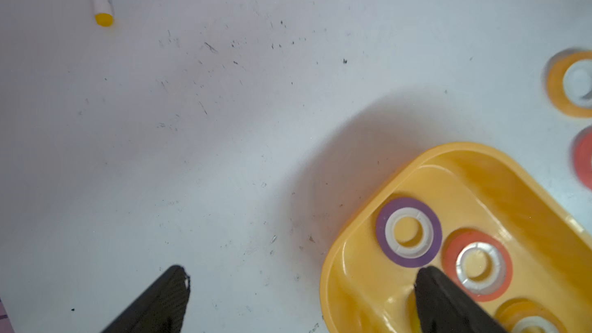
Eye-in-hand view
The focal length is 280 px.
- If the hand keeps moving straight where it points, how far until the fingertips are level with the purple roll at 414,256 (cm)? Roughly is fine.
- 10 centimetres
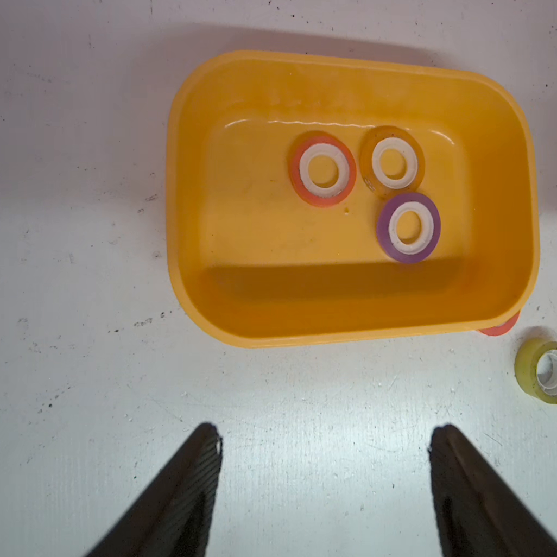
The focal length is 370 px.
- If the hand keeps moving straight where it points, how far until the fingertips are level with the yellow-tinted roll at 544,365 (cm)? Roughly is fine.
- 17 centimetres
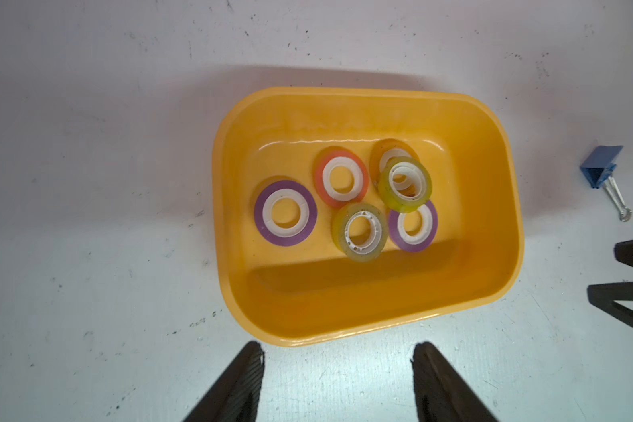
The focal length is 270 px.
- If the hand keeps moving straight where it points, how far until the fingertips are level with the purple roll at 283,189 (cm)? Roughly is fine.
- 16 centimetres
